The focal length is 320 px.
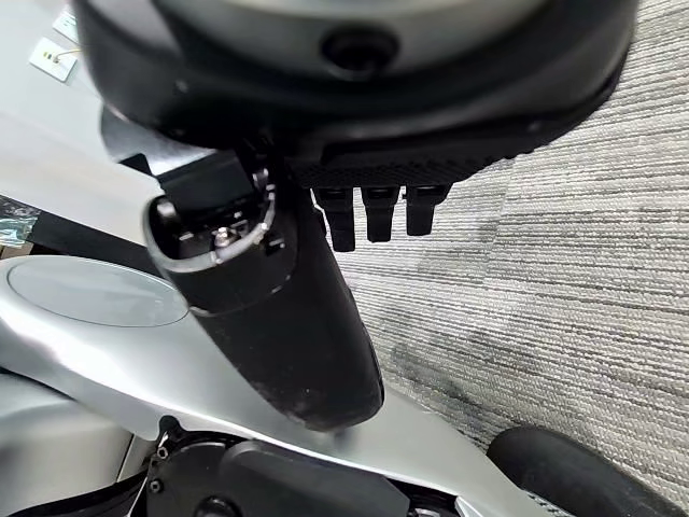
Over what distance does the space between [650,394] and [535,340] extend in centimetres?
12.4

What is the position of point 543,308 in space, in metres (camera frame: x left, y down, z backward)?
(-0.274, 0.058, -0.447)

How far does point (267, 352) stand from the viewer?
76 millimetres

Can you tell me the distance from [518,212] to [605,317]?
182mm

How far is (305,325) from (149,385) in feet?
0.351

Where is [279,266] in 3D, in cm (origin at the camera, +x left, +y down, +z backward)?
(1.2, 0.0, -6.3)

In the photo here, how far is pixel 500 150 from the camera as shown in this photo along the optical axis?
0.063 metres

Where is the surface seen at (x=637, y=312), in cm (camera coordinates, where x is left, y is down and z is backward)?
(-34.7, 5.5, -38.3)

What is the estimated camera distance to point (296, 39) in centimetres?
4.3

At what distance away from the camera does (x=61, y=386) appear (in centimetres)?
14.7

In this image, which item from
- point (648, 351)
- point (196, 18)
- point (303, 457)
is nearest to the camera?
point (196, 18)

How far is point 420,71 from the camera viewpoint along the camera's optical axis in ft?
0.155

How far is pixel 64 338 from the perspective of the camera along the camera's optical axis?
155 millimetres

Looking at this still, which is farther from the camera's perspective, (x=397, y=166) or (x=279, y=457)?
(x=279, y=457)

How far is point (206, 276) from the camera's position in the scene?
6.0 cm

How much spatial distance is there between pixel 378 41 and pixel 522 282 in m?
0.499

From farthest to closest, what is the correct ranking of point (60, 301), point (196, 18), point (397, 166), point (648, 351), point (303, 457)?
point (648, 351) → point (60, 301) → point (303, 457) → point (397, 166) → point (196, 18)

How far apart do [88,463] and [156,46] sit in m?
0.179

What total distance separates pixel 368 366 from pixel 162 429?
97mm

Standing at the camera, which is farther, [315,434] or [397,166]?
[315,434]

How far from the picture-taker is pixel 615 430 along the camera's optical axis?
1.199 ft

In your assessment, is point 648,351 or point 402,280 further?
point 402,280

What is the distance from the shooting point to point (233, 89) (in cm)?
4.8
